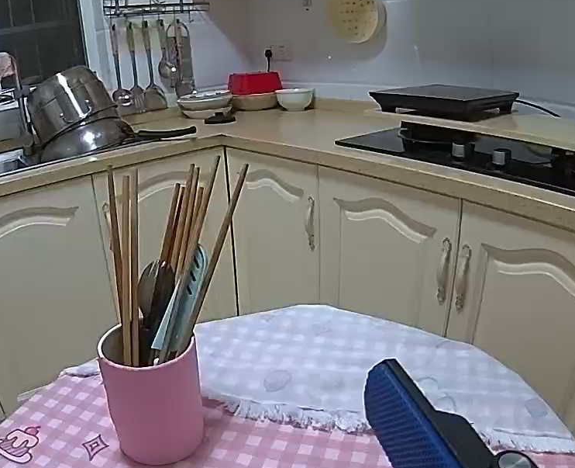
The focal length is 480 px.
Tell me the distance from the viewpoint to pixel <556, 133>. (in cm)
89.5 cm.

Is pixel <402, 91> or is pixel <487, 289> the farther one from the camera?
Pixel <402, 91>.

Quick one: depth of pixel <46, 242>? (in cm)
115.9 cm.

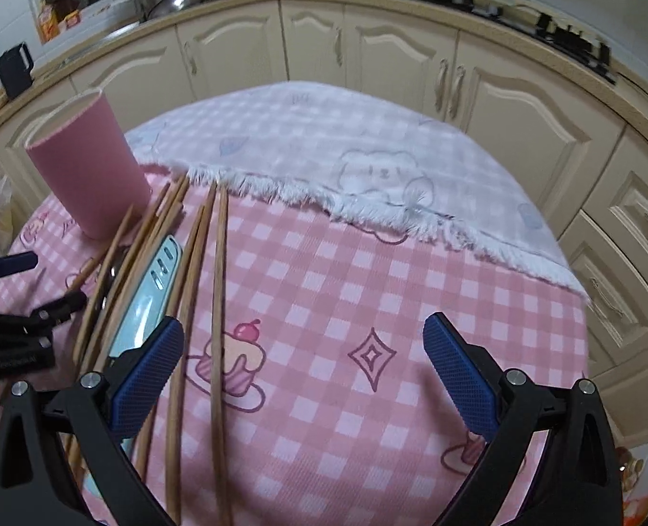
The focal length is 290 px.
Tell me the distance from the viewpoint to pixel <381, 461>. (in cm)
12.3 cm.

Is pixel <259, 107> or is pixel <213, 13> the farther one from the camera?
Pixel <213, 13>.

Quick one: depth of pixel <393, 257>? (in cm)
18.9 cm.

